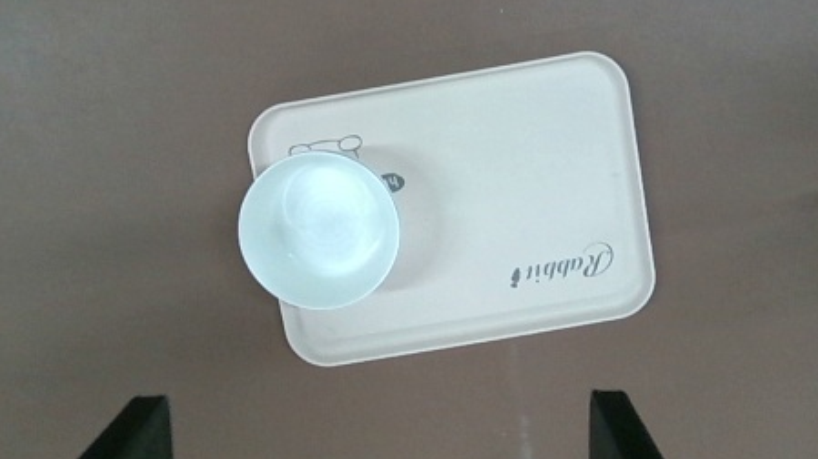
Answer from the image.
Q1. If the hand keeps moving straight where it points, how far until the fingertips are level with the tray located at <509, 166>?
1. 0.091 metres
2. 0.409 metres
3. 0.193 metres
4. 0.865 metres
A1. 2

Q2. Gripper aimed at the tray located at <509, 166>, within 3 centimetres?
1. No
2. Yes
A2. 1

